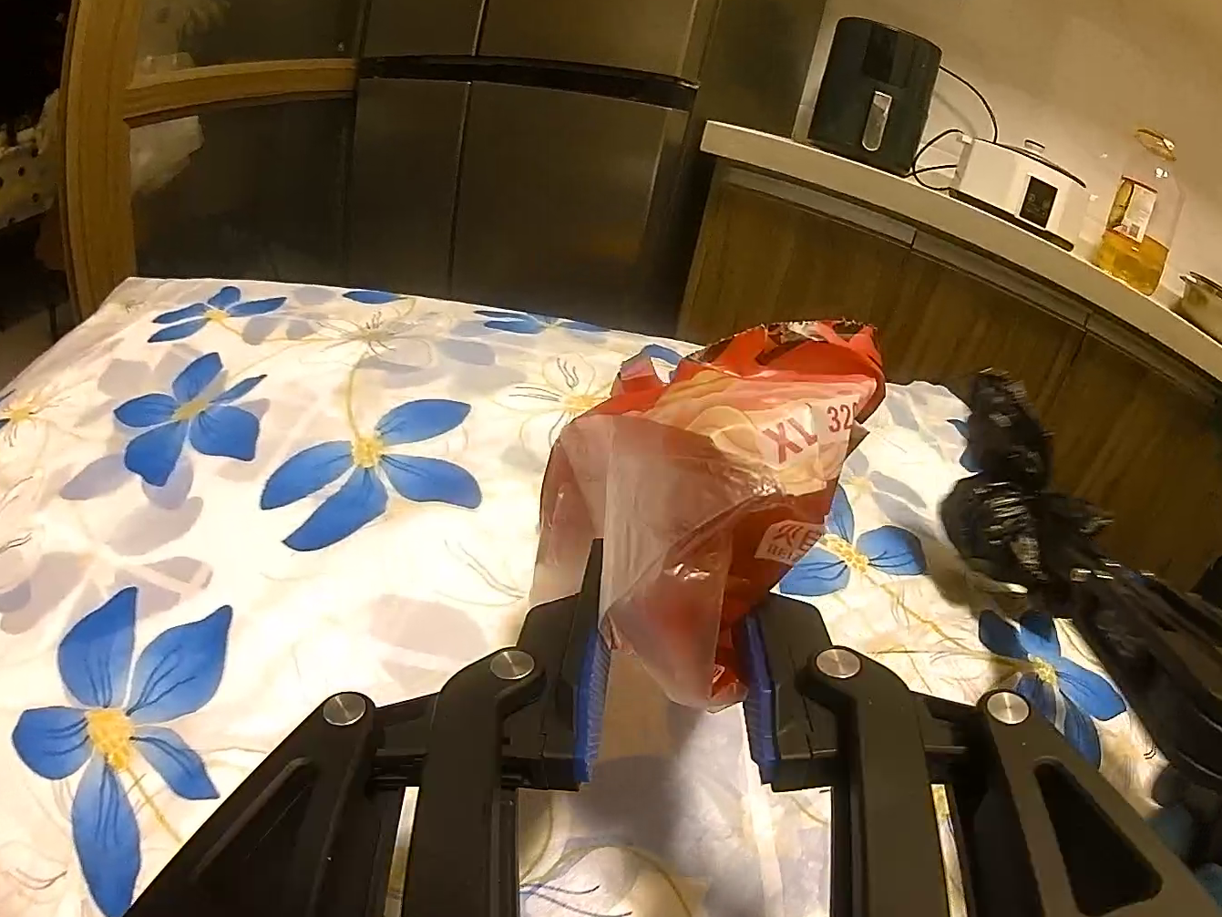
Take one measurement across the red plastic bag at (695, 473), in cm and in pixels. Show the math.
Real size ≈ 6.6 cm
Edges: (613, 642), (769, 325)
Apparent size = √((769 − 613)² + (642 − 325)²) = 353 px
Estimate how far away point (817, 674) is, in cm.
7.4
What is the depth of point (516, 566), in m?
0.193
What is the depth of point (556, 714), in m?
0.070
